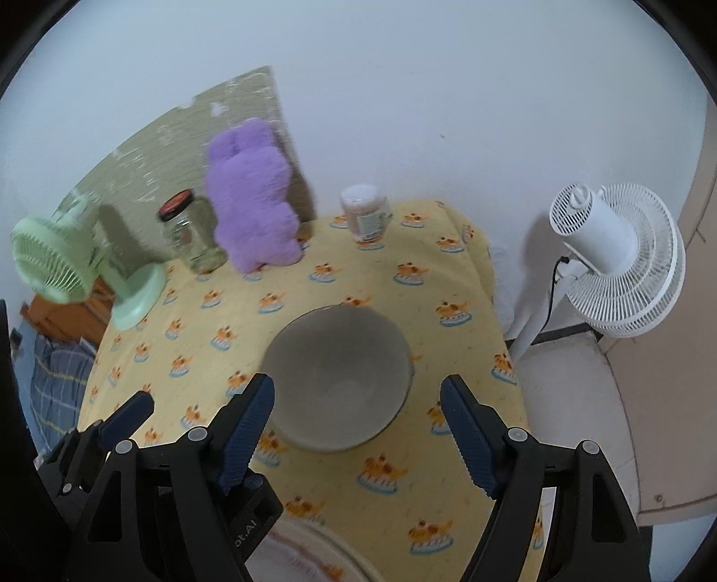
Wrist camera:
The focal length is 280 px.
Give me the direct distance from the yellow cat-print tabletop at x=313, y=286 to the surface at x=263, y=249.
a. 5.5 centimeters
b. 9.0 centimeters
b. 9.0 centimeters

Depth-wise, how much farther is the surface at x=379, y=141 than the surface at x=457, y=514?
a. 33.0 centimeters
b. 10.5 centimeters
c. 58.6 centimeters
d. 18.6 centimeters
d. 18.6 centimeters

Going by depth from the camera, is the surface at x=263, y=249 the nearer one relative to the surface at x=491, y=277?
a. Yes
b. No
a. Yes

Please give distance of the surface at x=379, y=141 from the surface at x=491, y=277.
a. 33.8 centimeters
b. 64.7 centimeters
c. 17.7 centimeters
a. 33.8 centimeters

In terms of distance to the camera, which is greater: the surface at x=245, y=271 or the surface at x=510, y=518?
a. the surface at x=510, y=518
b. the surface at x=245, y=271
b. the surface at x=245, y=271

What's the camera depth reading for the yellow cat-print tabletop at x=313, y=286?
a. 36.3 centimeters
b. 64.3 centimeters
a. 36.3 centimeters

